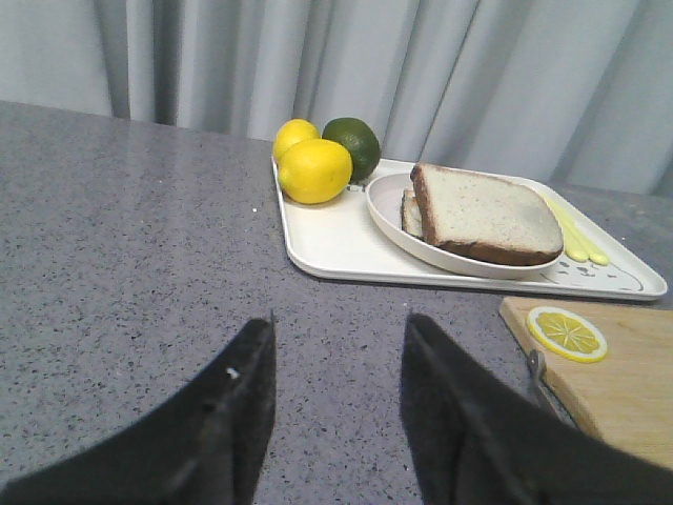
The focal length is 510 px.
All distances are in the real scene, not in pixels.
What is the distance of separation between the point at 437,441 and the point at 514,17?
0.700 m

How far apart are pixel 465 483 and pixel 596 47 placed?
2.498 ft

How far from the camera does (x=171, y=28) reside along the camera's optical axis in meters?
0.636

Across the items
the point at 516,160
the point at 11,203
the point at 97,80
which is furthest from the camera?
the point at 516,160

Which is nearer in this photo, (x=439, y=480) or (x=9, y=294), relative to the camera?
(x=439, y=480)

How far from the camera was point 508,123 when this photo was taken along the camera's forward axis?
2.500 ft

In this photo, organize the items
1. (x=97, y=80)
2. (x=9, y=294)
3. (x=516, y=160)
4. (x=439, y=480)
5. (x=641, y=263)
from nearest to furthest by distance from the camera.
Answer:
(x=439, y=480)
(x=9, y=294)
(x=641, y=263)
(x=97, y=80)
(x=516, y=160)

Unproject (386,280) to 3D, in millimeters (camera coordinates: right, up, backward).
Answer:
(41, -43, -428)

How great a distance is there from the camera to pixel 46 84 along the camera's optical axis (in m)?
0.608

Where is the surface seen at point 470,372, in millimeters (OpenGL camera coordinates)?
(23, -24, -88)

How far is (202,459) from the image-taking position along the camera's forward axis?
0.066m

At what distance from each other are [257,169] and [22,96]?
0.294 m

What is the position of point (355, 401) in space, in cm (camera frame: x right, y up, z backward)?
(1.1, -10.3, -31.0)

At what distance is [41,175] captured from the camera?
1.559 feet

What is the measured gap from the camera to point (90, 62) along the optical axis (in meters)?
0.606

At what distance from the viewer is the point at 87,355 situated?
0.983 feet

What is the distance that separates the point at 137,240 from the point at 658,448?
387 millimetres

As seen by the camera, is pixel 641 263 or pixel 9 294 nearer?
pixel 9 294

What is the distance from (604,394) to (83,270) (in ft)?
1.203

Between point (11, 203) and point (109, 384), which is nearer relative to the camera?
point (109, 384)

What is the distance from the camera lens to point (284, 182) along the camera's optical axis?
50.6cm

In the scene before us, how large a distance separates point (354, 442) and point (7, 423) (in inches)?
6.85

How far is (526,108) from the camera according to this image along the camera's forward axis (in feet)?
2.462
